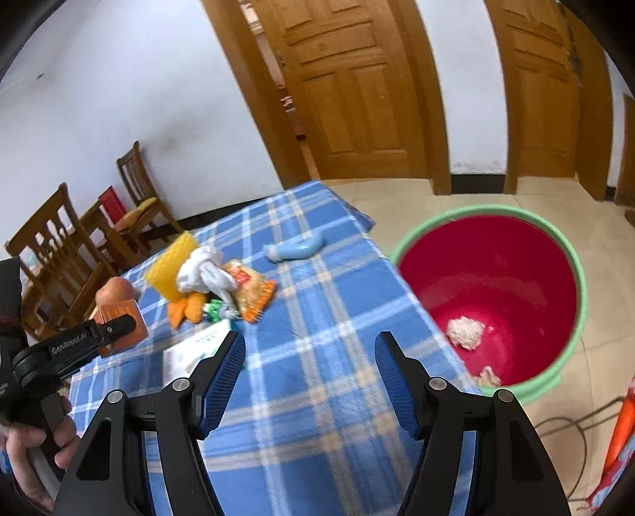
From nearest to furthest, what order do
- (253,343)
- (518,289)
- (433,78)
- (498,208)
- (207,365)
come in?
(207,365) < (253,343) < (498,208) < (518,289) < (433,78)

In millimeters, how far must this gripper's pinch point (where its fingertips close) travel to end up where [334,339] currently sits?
71

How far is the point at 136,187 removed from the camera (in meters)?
1.511

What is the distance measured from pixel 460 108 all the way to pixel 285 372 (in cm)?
130.0

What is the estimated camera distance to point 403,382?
0.251 ft

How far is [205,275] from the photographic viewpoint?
230mm

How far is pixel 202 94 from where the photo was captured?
3.417 ft

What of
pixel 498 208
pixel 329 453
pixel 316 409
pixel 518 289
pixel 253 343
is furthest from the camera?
pixel 518 289

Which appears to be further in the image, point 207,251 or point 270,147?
point 270,147

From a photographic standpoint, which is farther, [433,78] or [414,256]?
[433,78]

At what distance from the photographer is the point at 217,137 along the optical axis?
4.123 feet

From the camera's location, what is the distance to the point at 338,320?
207mm

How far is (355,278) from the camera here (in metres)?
0.235

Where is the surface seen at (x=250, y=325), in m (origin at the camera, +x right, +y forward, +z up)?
(-0.061, 0.234, -0.053)

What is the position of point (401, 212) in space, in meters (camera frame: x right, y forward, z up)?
(0.471, 1.208, 0.312)

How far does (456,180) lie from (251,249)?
1.261 metres

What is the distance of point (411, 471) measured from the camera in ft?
0.343

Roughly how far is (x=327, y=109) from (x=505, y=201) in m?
1.194

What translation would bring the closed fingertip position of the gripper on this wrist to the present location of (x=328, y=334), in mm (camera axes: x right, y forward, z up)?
(13, 72, -16)

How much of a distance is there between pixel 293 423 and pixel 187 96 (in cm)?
164.1

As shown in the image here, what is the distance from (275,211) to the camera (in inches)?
15.47

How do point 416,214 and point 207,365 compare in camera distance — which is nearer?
point 207,365

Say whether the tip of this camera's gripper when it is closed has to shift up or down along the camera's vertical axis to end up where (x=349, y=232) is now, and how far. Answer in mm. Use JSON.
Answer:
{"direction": "up", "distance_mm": 83}

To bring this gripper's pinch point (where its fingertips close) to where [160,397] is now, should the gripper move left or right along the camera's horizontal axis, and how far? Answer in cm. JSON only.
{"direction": "left", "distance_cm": 5.1}

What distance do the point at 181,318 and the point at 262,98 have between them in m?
1.267

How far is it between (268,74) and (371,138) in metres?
0.746

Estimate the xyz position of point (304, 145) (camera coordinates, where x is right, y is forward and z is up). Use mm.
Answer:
(-55, 1658, 944)
